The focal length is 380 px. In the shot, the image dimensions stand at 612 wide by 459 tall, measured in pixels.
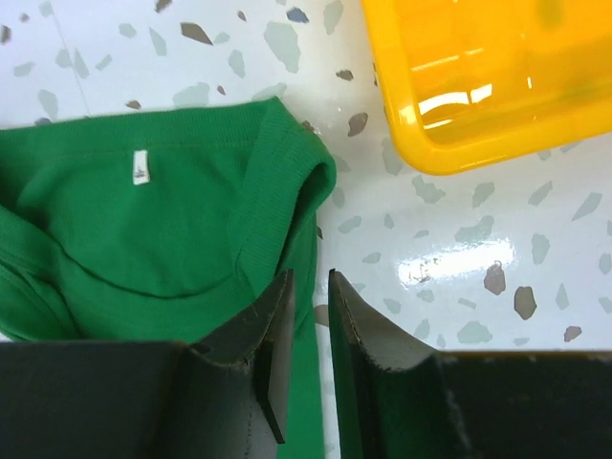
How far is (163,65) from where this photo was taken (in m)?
0.20

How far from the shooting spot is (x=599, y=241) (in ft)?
0.67

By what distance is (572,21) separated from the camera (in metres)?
0.18

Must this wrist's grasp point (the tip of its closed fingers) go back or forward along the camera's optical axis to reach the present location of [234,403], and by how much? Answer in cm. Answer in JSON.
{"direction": "back", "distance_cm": 9.9}

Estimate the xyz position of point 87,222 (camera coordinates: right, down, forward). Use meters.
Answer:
(-0.133, -0.008, 0.219)

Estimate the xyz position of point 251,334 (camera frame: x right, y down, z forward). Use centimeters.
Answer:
(-1.4, 2.2, 8.4)

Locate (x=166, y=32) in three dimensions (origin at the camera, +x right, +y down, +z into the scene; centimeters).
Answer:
(-7.7, -10.7, 19.6)

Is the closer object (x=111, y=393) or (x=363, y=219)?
(x=111, y=393)

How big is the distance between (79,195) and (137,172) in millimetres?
40

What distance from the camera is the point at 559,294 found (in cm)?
21.3

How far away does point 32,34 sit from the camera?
20.2cm

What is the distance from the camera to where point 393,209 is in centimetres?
20.9

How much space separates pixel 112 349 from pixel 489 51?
0.21m

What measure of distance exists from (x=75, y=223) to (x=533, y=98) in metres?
0.26

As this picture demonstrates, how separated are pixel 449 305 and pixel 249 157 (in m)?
0.14

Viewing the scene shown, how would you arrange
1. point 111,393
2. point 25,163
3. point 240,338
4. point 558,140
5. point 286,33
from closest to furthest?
point 111,393
point 240,338
point 558,140
point 286,33
point 25,163

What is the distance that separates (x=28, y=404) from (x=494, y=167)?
21.3 cm

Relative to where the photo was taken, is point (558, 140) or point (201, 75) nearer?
point (558, 140)

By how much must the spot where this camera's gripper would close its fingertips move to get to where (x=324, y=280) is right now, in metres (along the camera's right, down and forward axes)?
(0.008, 0.009, 0.072)

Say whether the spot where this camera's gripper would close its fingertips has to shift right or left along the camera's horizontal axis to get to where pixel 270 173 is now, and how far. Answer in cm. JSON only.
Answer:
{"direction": "left", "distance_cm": 1.9}

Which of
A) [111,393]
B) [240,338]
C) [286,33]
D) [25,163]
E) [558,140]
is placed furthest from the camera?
[25,163]

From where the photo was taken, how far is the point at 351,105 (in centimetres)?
19.8

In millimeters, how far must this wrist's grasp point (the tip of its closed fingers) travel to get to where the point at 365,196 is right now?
77

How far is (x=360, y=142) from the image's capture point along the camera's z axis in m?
0.20

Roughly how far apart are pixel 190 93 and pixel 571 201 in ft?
0.70

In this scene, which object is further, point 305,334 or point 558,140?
point 305,334

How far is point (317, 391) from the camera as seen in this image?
23.3 cm
